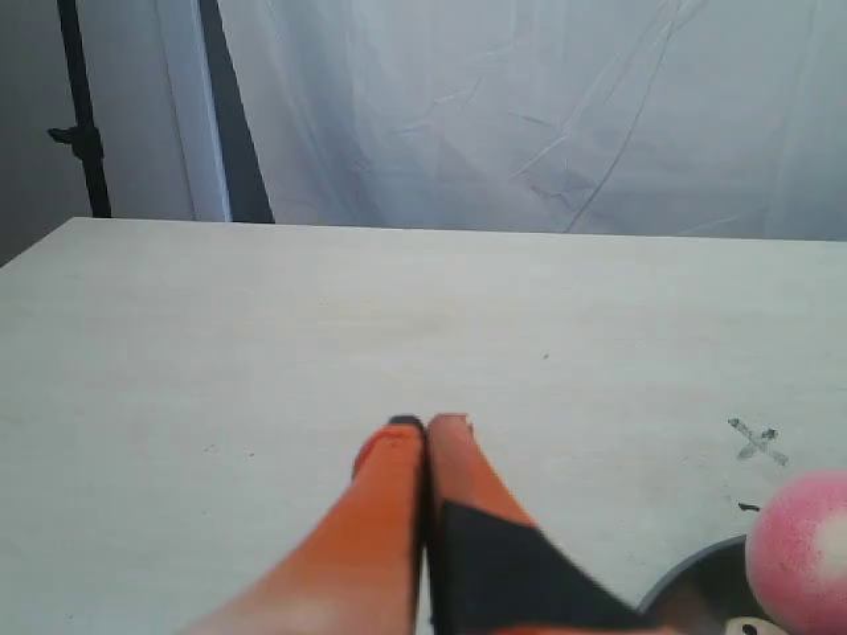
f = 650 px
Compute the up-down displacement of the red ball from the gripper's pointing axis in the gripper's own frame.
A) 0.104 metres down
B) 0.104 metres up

A)

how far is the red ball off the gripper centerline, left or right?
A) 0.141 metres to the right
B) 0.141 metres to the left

A)

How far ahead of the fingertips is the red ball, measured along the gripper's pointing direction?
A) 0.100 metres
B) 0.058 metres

A)

